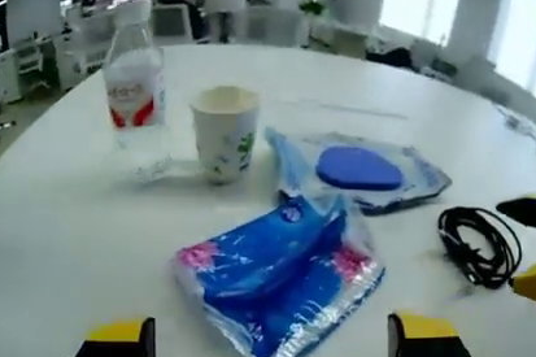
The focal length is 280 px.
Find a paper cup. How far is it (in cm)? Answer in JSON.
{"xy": [226, 105], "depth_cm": 27.0}
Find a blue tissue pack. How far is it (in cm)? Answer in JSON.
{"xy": [278, 281], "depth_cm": 17.0}
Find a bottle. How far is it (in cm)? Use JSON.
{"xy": [134, 69], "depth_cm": 18.9}
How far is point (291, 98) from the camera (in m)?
0.482
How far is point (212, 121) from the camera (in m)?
0.216
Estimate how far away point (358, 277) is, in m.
0.197
